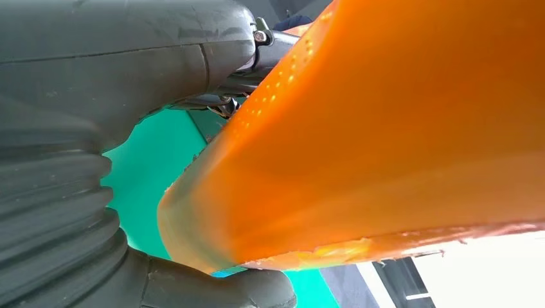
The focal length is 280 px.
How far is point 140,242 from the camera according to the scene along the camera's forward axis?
1.199 ft

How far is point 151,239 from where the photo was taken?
0.380 meters
